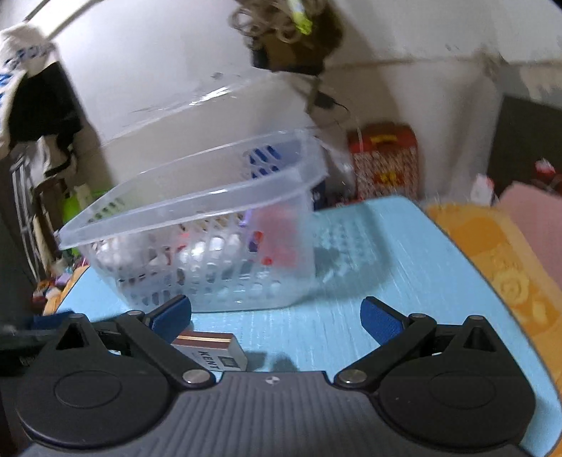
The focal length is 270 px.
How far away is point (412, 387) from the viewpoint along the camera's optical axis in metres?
0.046

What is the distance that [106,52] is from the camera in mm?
751

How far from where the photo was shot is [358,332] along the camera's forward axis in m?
0.195

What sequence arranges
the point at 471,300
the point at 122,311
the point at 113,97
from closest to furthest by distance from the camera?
the point at 471,300 < the point at 122,311 < the point at 113,97

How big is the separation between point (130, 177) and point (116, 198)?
0.849 metres

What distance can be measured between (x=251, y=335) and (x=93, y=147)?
47.33 inches

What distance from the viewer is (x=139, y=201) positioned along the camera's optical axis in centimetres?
35.5

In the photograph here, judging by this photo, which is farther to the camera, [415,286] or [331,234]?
[331,234]

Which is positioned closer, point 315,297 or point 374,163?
point 315,297

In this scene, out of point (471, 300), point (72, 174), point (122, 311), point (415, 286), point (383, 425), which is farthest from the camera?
point (72, 174)

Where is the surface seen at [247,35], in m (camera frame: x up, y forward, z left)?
(0.550, 0.611, 0.091)

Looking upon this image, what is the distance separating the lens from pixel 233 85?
851 mm

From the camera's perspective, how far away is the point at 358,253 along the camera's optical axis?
0.927ft

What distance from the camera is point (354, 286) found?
0.241 m

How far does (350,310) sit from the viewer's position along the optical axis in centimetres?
21.9

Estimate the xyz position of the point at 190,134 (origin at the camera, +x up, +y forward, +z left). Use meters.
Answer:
(0.363, 0.940, 0.348)

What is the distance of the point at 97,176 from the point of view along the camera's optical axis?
1.025m

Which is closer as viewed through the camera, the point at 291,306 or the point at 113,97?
the point at 291,306

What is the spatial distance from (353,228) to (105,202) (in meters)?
0.328

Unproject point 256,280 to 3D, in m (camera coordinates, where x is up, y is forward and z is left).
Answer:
(-0.043, 0.220, 0.021)

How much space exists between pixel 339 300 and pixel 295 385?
188mm

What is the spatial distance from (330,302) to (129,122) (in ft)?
3.546

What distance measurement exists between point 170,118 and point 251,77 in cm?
34.9
